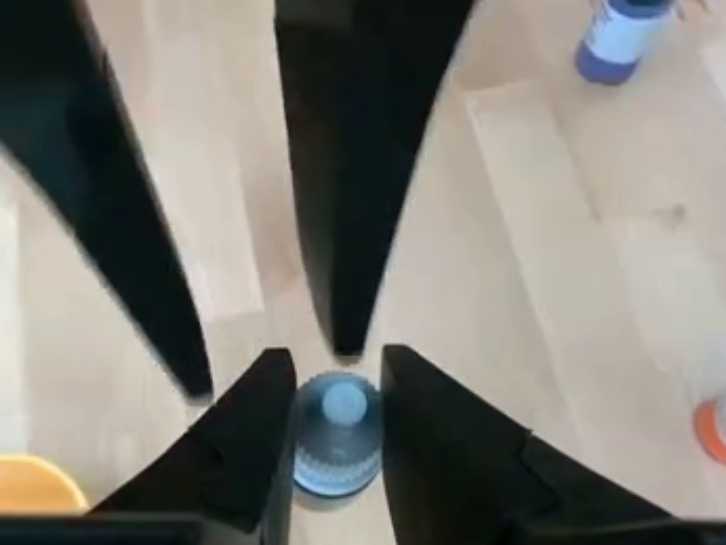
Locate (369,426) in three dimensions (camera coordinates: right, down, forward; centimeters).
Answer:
(0.1, 2.2, 9.7)

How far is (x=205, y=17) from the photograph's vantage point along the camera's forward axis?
44.8 centimetres

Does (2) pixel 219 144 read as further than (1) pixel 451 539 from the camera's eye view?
Yes

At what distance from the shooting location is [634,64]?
1.338 feet

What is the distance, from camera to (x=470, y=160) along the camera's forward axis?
407 mm

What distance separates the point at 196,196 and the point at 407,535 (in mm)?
340

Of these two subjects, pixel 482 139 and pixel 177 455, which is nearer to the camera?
pixel 177 455

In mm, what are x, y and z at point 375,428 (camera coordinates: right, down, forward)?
(1, 22, 98)

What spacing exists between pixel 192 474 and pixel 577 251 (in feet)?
1.150

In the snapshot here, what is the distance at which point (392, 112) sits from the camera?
3.34 inches

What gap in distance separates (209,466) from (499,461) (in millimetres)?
29

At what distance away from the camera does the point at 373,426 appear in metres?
0.098

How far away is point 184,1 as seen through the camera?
1.486 ft

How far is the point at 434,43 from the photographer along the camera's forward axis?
0.268 feet

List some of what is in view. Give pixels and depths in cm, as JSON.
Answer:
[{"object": "small grey-capped food coloring bottle", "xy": [333, 440], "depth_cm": 9.6}]

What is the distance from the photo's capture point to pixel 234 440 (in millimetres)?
71

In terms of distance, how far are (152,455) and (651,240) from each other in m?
0.290

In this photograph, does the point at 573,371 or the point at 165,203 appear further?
the point at 165,203
